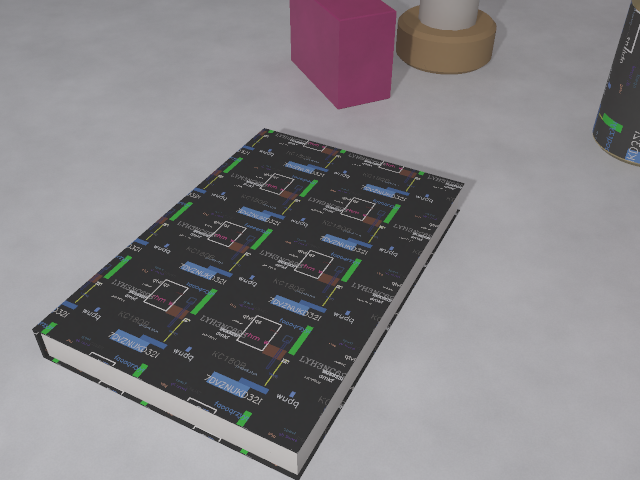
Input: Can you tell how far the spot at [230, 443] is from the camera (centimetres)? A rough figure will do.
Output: 31 cm.
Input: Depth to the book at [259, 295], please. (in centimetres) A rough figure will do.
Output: 35 cm.
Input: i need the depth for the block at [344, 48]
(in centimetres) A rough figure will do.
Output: 52 cm.
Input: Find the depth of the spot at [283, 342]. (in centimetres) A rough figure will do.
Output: 32 cm.
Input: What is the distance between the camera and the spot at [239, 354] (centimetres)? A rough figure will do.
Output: 32 cm.
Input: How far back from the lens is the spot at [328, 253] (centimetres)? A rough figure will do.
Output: 38 cm.
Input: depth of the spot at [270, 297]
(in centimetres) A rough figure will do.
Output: 35 cm.
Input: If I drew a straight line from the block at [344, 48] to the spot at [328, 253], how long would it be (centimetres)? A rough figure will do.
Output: 21 cm.
